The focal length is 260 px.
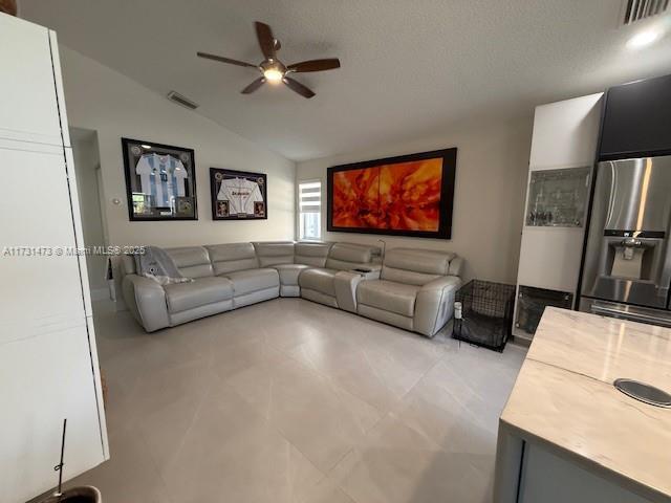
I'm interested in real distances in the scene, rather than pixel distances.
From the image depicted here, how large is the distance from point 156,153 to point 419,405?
4.44m

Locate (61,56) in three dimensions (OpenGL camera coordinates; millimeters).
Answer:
(-3297, 2351, -3186)

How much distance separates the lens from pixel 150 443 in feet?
5.03

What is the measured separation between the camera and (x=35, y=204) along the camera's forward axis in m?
1.07

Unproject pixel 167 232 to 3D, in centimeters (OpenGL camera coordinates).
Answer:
(-253, 29, -398)

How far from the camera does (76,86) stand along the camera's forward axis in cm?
316

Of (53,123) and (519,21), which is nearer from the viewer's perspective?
(53,123)

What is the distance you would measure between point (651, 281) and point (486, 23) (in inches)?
85.9

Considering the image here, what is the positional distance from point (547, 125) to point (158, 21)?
365 cm

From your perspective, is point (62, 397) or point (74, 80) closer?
point (62, 397)

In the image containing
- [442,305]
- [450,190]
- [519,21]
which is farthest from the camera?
[450,190]

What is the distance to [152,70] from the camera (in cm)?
322

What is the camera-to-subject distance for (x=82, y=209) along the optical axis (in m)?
4.11

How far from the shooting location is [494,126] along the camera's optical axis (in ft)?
10.1

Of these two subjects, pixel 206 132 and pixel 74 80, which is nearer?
pixel 74 80

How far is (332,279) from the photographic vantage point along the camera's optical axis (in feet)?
12.0

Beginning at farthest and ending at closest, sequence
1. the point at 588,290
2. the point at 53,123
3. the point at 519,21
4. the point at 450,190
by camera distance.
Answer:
the point at 450,190
the point at 588,290
the point at 519,21
the point at 53,123

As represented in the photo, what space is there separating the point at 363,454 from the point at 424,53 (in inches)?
116

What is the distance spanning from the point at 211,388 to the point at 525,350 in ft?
9.53

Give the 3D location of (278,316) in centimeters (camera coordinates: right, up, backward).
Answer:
(-74, -85, -342)

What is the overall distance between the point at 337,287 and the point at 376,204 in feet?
5.03

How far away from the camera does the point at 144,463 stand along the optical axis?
142cm

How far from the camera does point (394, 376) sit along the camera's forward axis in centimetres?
218
